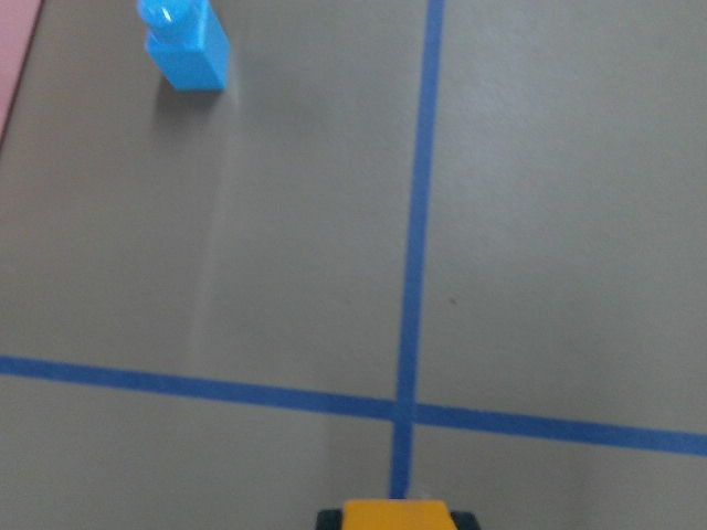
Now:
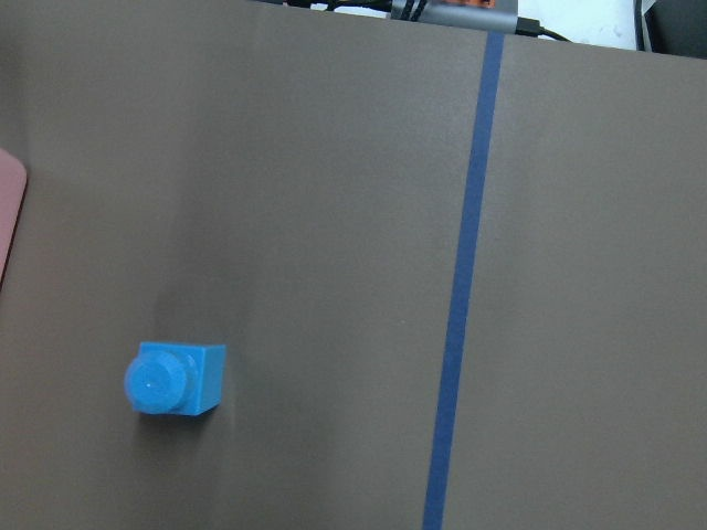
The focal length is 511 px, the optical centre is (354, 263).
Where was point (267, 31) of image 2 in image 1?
out of view
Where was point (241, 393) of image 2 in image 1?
[245, 81]
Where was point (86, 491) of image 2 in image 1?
[107, 171]
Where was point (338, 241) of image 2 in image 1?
out of view
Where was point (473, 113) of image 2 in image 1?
out of view
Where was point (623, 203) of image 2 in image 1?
out of view
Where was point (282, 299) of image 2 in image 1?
[280, 4]
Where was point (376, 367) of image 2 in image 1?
[368, 50]
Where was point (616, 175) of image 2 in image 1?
out of view
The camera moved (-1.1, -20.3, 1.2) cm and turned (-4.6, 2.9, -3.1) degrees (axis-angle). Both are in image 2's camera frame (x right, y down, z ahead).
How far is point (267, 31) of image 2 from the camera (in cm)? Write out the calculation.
In image 1: out of view, so can't triangulate
Depth ~ 30.3 cm
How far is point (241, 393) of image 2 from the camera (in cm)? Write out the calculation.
In image 1: (245, 81)
Lens distortion: small
With the camera's turn undone = (245, 81) rotated by (4.6, -2.9, 3.1) degrees = (225, 24)
Parallax in y = 24 - 393 = -369 px
Pixels from centre = 24 - 263 = -239 px
Depth = (focal length * move down - pixels from centre * move ahead) / parallax = (511 * (-20.3) - (-239) * 1.2) / (-369) = (-10373.3 - (-286.8)) / (-369) = -10086.5 / (-369) = 27.3 cm
